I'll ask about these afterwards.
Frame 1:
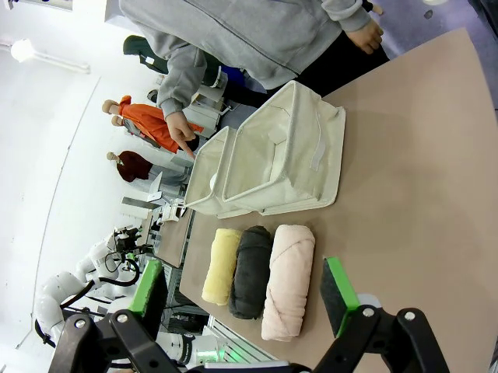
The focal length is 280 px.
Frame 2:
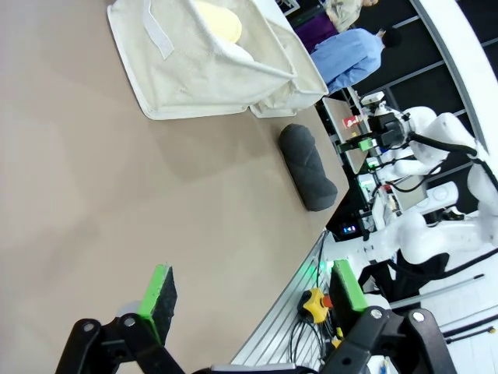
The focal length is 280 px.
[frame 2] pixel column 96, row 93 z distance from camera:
0.29 meters.
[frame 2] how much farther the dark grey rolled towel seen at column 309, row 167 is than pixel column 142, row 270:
0.35 meters.
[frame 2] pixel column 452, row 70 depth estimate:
3.14 meters.
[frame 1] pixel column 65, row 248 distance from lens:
3.77 meters.
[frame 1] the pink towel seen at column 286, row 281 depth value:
0.47 meters.
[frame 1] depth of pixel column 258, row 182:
0.75 meters.
